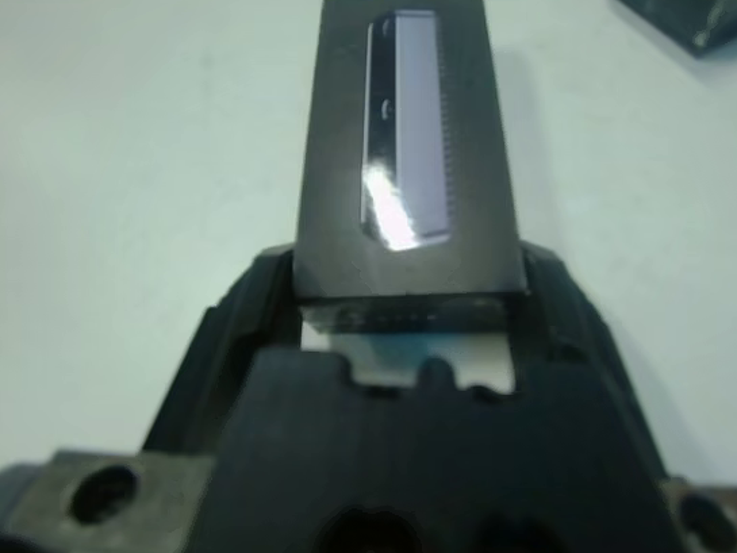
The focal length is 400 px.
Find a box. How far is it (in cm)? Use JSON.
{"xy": [407, 245], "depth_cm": 9.9}
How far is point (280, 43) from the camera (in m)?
0.186
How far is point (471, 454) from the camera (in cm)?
4.7
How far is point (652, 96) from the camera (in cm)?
14.2
